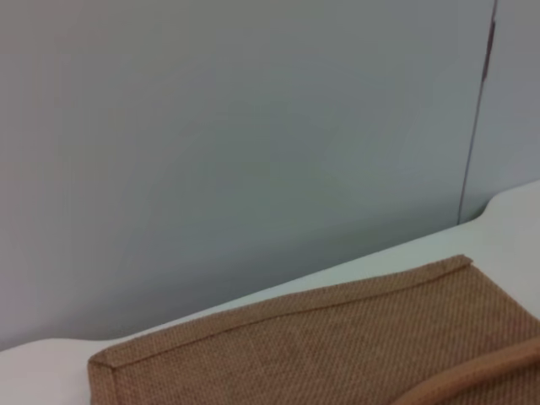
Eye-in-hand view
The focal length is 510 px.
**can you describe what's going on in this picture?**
a brown woven fabric item lies on a white surface, with its hemmed edge facing a plain grey wall. a thin dark line runs down the wall on the right, and a brown strap-like piece curves across the fabric at the bottom right.

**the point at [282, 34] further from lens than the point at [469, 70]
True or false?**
false

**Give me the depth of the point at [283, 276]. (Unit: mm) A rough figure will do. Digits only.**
436

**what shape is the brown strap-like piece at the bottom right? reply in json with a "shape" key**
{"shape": "long curved strip"}

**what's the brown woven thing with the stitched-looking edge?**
it looks like a fabric bag or some similar cloth item, though only part of it is in view.

